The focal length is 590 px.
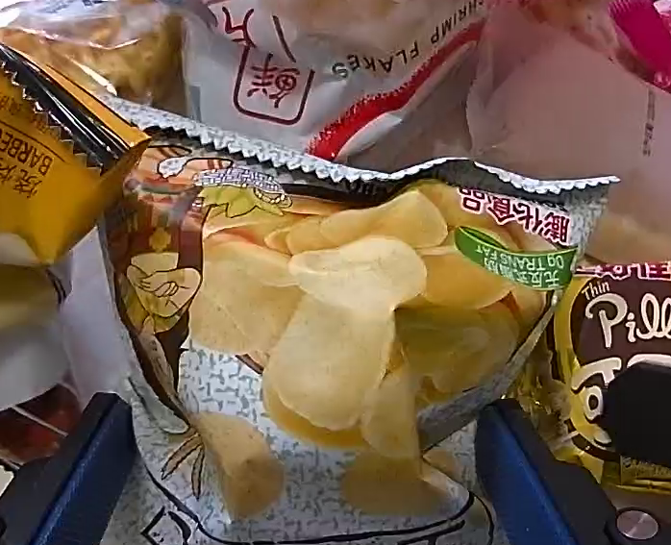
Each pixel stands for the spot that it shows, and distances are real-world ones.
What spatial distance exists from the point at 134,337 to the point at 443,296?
58 mm

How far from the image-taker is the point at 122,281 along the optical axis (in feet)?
0.36

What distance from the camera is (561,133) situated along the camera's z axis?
16.6 centimetres

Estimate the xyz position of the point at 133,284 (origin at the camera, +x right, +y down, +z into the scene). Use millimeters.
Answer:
(-38, 2, 108)

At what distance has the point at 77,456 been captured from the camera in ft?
0.29

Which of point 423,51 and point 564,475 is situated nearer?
point 564,475

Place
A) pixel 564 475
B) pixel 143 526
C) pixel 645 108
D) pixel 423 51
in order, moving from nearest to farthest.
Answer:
pixel 564 475, pixel 143 526, pixel 423 51, pixel 645 108

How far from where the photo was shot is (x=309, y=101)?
0.14 m

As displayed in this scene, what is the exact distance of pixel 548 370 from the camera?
0.13m

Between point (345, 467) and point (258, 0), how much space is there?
0.10 metres

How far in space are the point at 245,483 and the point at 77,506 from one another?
0.096 ft

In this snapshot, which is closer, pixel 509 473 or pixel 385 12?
pixel 509 473

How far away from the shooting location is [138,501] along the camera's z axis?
11.1 cm

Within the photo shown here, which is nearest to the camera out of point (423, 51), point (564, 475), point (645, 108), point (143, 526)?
point (564, 475)

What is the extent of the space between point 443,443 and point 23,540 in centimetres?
7.7

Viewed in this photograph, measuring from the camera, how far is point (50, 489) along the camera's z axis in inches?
3.14

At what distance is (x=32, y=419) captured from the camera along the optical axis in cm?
12.3

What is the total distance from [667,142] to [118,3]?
183mm

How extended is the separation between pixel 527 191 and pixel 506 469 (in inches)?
2.05

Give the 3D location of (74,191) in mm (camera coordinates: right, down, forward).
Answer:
(-48, -15, 102)

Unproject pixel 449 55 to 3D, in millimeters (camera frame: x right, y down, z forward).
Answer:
(31, -57, 148)

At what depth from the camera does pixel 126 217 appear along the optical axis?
0.11 m
